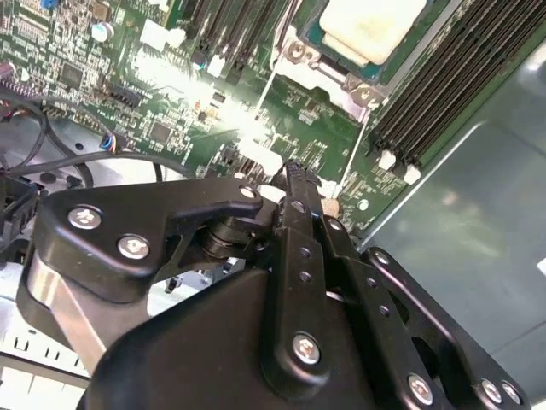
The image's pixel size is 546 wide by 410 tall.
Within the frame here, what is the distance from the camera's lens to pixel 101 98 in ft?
0.674

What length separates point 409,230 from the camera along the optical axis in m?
0.216

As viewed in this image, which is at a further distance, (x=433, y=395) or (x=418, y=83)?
(x=418, y=83)

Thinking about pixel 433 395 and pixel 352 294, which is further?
pixel 352 294

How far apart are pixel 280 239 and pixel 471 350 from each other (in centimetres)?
6.0

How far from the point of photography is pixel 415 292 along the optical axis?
106mm

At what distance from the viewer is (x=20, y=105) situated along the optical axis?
20.4 cm

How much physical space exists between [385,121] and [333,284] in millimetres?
137

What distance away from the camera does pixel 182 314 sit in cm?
6.4

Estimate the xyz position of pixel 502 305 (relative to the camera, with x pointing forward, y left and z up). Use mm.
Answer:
(260, -179, -79)

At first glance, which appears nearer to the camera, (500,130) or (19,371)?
(500,130)

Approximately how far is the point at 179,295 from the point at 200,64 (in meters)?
0.124

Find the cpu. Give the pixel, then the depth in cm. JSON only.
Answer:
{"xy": [371, 26], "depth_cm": 17.3}

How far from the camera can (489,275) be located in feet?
0.715

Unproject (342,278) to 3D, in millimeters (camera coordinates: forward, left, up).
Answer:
(98, -20, -21)

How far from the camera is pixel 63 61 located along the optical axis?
193 millimetres

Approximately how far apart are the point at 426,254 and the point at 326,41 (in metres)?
0.138

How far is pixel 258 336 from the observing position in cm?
6.8
